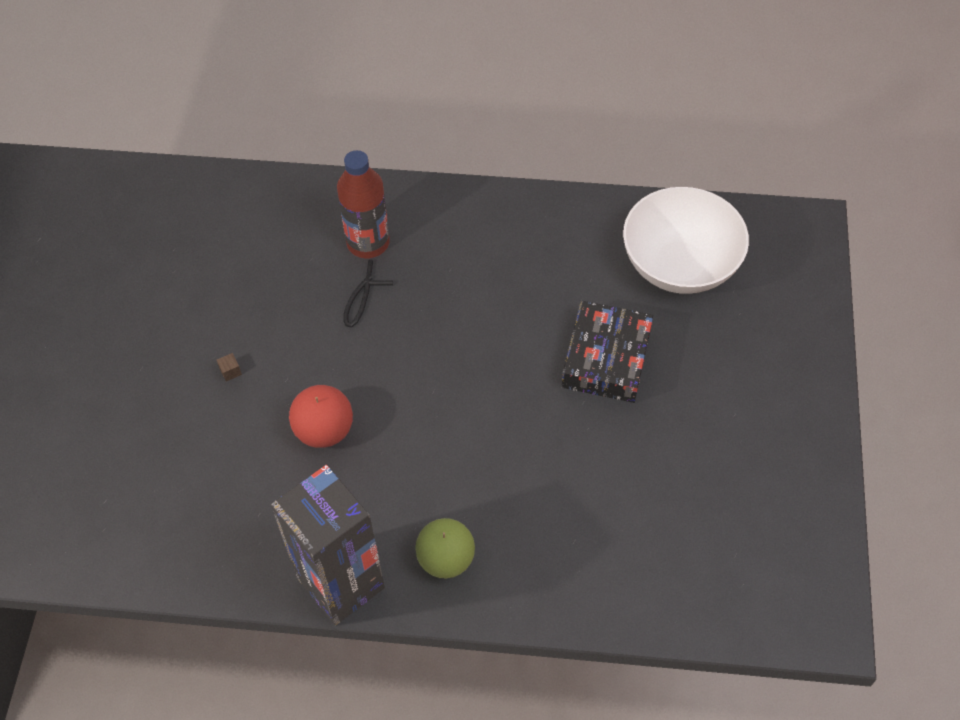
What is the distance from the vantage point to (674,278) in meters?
1.686

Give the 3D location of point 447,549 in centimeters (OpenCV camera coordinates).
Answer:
(-3.6, 21.2, 143.0)

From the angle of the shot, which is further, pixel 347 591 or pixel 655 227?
pixel 655 227

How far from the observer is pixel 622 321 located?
1.612 m

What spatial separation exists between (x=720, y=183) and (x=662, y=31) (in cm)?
46.6

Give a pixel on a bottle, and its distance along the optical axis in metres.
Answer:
(363,207), 1.622 metres

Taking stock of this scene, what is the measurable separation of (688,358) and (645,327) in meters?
0.072

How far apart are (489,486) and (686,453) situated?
0.243 meters

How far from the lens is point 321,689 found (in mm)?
2202

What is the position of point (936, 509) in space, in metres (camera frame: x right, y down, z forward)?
(0.842, 0.276, 2.361)

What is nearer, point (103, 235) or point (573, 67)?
point (103, 235)

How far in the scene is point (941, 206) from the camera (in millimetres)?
2726

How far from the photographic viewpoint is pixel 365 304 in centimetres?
167.1

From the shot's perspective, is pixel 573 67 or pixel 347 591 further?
pixel 573 67

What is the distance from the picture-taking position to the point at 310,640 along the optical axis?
7.373 ft

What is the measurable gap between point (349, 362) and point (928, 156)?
5.566ft

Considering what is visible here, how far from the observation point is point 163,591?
1.473 metres

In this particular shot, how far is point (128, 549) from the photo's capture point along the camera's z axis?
4.923 ft
